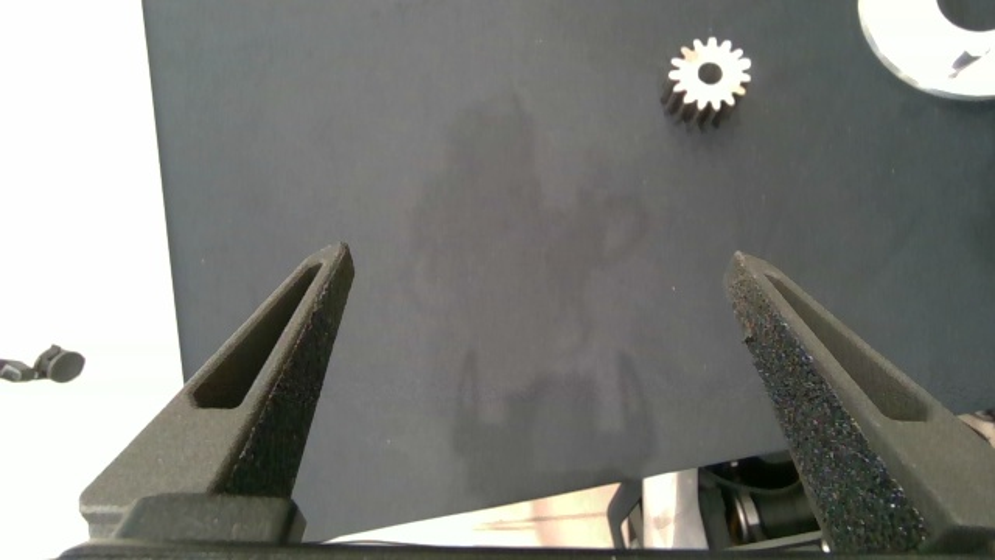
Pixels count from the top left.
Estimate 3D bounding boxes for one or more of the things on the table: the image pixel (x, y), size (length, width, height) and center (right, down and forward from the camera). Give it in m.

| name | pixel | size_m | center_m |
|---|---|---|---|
| metal gear | [705, 83] | [0.052, 0.047, 0.031] | [0.137, -0.129, 0.338] |

